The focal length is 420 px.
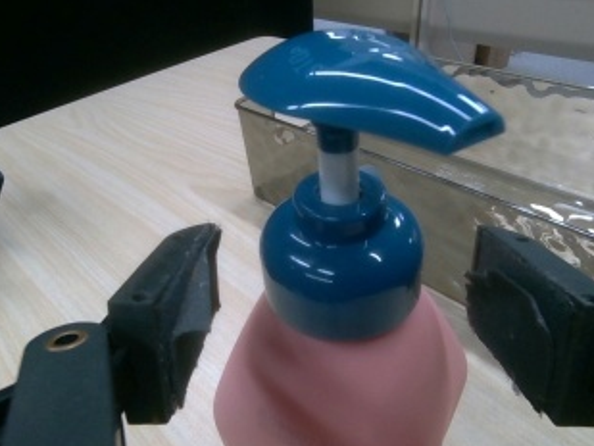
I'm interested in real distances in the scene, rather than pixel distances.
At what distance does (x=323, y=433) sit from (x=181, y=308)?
0.160ft

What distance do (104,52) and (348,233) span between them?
44.58 inches

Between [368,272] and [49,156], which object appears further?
[49,156]

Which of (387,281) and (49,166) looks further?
(49,166)

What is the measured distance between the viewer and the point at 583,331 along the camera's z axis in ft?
0.209

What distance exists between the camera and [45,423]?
48mm

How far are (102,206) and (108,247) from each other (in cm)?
5.4

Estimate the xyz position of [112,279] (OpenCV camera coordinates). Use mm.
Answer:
(-119, 37, 272)

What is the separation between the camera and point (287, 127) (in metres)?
0.254

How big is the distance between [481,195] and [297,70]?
14.6 cm

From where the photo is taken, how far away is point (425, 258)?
0.232 meters

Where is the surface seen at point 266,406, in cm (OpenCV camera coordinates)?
(-0.8, 4.7, 10.6)

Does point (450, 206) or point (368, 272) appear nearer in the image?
point (368, 272)

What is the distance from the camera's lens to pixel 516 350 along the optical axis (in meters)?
0.078

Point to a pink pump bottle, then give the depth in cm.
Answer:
[341, 387], 9.4 cm

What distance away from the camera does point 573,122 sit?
0.280 meters

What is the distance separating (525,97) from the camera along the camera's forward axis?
11.62 inches

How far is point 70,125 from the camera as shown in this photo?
0.464 m
